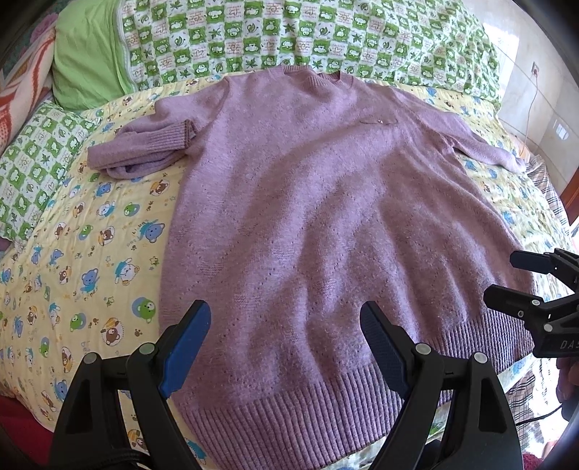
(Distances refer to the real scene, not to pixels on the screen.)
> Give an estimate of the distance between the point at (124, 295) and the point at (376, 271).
0.265 meters
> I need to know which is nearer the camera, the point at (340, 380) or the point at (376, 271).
the point at (340, 380)
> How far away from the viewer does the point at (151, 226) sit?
0.244 meters
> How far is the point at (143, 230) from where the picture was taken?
0.242 meters
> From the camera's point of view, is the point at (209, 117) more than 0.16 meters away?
yes
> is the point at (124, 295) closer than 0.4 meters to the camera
yes
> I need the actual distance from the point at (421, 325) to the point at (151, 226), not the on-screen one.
0.317 meters
